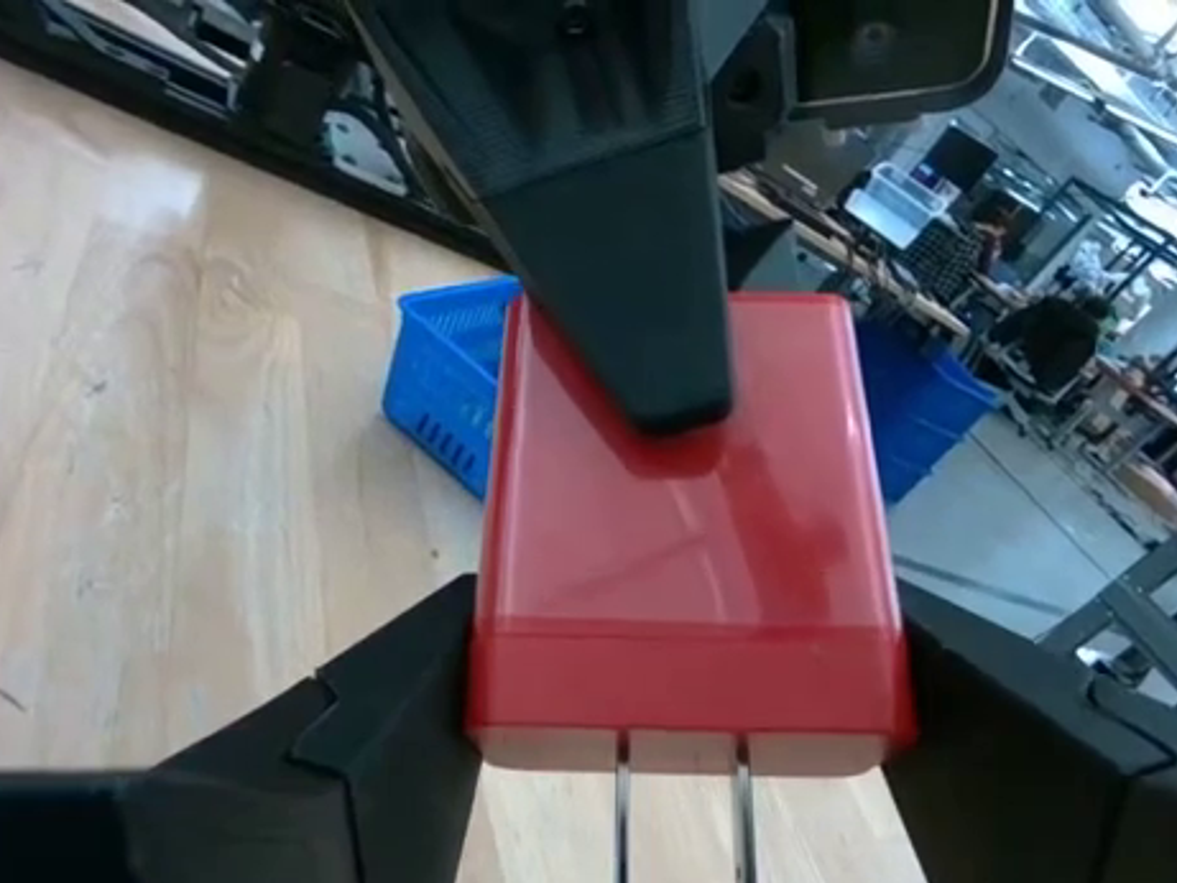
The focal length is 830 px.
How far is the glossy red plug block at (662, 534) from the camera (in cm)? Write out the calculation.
Actual size ≈ 4.3 cm
Edge pixels: (486, 534), (884, 534)
Apparent size = 884 - 486 = 398 px
Depth = focal length · actual size / apparent size = 830 · 4.3 / 398 = 9.0 cm
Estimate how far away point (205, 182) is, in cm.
44.5
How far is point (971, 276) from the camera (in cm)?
547.1
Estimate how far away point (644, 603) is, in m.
0.08
